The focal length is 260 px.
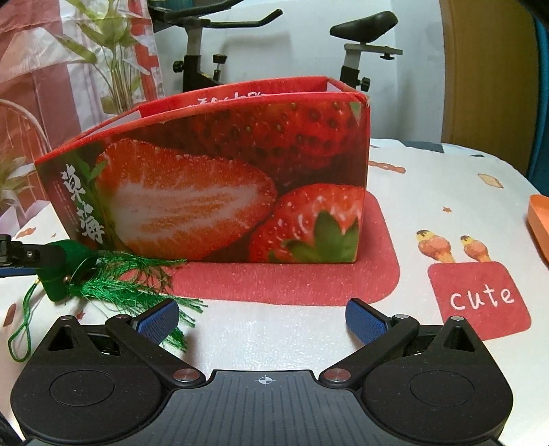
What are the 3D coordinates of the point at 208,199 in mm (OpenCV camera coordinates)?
(-39, -28, 177)

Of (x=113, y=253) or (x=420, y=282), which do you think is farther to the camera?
(x=113, y=253)

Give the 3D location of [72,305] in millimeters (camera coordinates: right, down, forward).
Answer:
(-185, 63, 192)

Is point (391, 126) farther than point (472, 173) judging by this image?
Yes

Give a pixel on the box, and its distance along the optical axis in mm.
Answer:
(206, 185), 169 mm

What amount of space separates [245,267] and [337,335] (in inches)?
3.69

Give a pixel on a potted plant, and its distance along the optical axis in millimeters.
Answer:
(113, 58), 508 millimeters

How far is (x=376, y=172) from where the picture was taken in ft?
1.052

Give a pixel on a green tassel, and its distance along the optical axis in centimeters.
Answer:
[127,281], 21.1 centimeters

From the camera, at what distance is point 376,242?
0.699 ft

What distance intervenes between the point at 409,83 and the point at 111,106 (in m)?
1.035

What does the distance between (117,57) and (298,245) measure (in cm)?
78.1

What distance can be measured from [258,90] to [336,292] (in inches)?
11.35

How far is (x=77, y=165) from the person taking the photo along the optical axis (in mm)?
171

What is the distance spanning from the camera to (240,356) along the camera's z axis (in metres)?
0.147

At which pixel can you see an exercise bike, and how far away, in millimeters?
(360, 38), 592 millimeters

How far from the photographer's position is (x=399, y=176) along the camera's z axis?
12.10 inches

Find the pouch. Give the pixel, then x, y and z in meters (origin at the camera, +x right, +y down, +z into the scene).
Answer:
(58,274), at (-0.191, 0.033, 0.181)

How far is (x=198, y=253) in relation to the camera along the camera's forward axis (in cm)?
21.4

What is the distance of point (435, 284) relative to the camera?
164 mm

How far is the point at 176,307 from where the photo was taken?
0.441 ft

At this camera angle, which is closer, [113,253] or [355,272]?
[355,272]
